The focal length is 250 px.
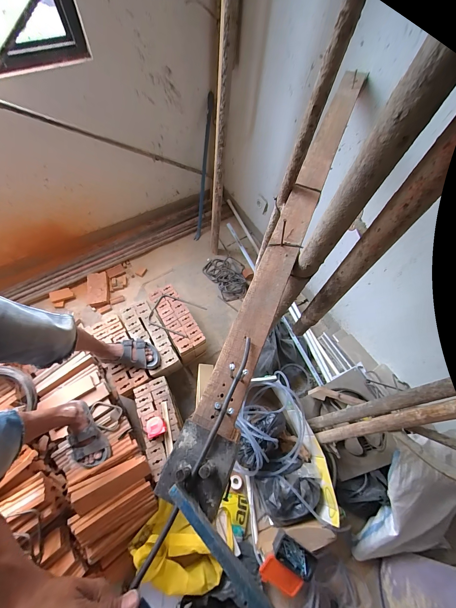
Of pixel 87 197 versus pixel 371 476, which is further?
pixel 87 197

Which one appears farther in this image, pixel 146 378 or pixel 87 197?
pixel 87 197

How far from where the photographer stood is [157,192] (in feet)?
4.85

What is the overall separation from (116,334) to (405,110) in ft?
3.79

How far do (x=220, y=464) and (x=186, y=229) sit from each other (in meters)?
1.54

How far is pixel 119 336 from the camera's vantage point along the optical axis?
112.3cm

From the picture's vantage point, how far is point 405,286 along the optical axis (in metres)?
0.95

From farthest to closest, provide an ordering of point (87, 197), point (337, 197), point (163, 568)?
point (87, 197), point (163, 568), point (337, 197)

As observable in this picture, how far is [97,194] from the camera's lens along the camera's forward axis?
1.33 m

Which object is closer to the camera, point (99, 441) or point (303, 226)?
point (303, 226)

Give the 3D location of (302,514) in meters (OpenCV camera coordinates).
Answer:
(0.273, 0.774, 0.931)

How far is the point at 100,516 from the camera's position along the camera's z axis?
814 mm

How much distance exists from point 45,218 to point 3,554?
57.70 inches

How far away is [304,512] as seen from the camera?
36.70 inches

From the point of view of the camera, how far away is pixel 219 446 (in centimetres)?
32.9

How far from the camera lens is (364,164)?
0.28 meters

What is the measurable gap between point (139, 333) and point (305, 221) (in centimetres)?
89.0

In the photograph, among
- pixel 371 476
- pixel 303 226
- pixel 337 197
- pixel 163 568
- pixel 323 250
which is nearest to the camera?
pixel 337 197

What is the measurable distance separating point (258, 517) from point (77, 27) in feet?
6.30

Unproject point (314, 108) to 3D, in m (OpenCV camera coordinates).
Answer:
(0.135, -0.302, 0.391)

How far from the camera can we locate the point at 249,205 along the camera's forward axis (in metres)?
1.54

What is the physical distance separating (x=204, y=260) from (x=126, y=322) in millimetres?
648

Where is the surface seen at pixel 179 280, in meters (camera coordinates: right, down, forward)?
(-0.291, -0.142, 1.508)
